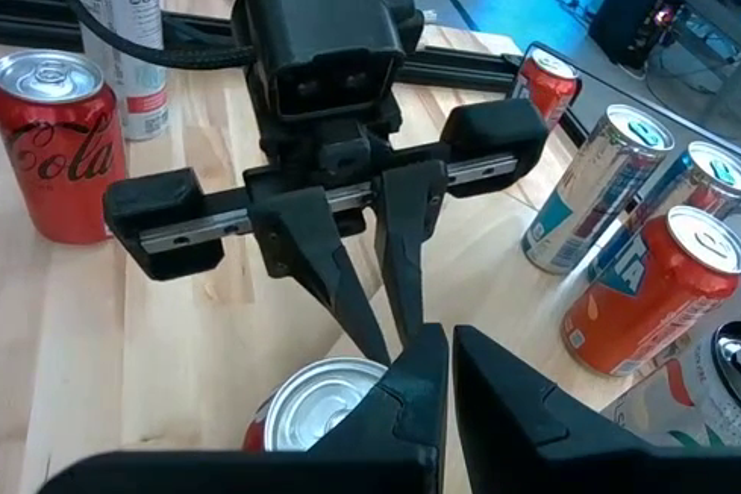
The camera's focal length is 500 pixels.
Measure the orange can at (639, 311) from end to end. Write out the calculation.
Actual size ~ 12.8 cm
Endpoints: (590, 366), (721, 223)
Size in pixels = sqrt((721 - 590)**2 + (366 - 223)**2) = 194 px
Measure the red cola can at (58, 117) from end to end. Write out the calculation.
Actual size ~ 12.5 cm
Endpoints: (34, 50), (103, 238)
Size in pixels = sqrt((103 - 34)**2 + (238 - 50)**2) = 200 px
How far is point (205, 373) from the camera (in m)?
0.327
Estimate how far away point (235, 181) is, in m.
0.451
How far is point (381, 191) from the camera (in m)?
0.202
